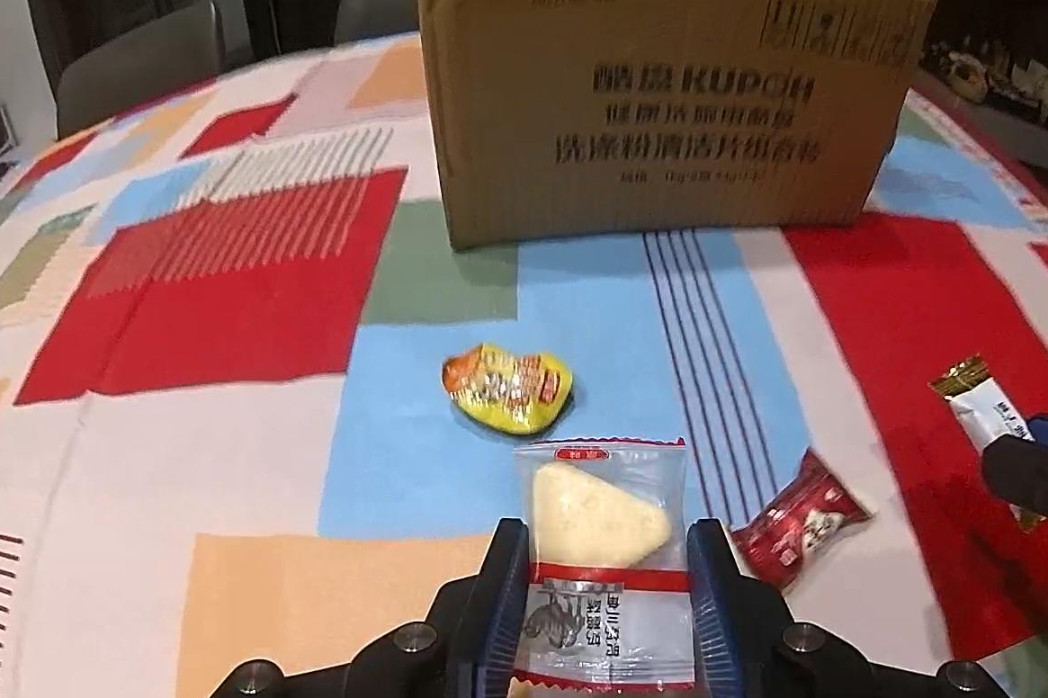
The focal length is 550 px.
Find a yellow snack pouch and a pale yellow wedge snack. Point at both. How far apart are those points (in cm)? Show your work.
Yellow snack pouch: pixel (509, 390), depth ~ 19.3 cm
Pale yellow wedge snack: pixel (602, 530), depth ~ 11.8 cm
Difference across the image ~ 4.5 cm
Depth difference = 19.3 - 11.8 = 7.5 cm
Straight-line distance = sqrt(difference across the image**2 + depth difference**2) = sqrt(4.5**2 + 7.5**2) = 8.7 cm
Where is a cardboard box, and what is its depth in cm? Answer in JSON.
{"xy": [667, 88], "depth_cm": 20.8}
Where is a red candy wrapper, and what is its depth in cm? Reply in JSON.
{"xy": [799, 530], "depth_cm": 16.1}
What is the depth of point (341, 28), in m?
0.550
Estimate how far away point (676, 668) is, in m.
0.103
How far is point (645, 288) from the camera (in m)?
0.251
